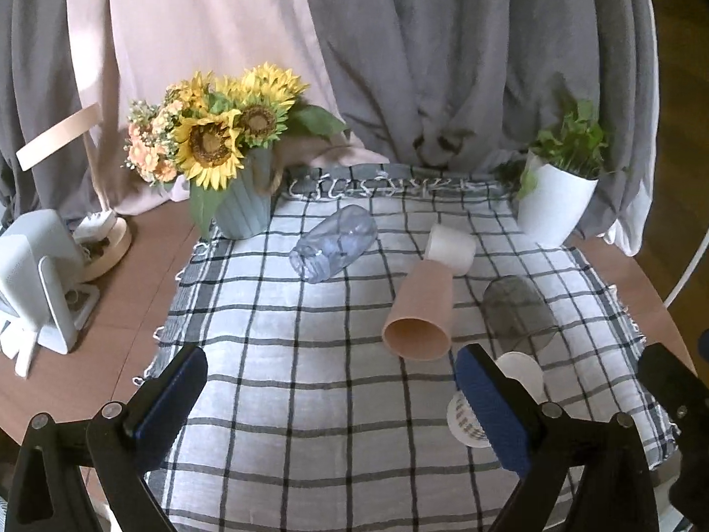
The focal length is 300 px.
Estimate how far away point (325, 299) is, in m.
0.396
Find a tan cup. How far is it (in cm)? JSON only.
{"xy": [429, 313], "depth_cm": 28.6}
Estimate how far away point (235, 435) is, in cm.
26.1
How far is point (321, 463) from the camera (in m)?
0.241
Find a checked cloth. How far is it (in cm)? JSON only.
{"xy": [316, 450], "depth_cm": 25.2}
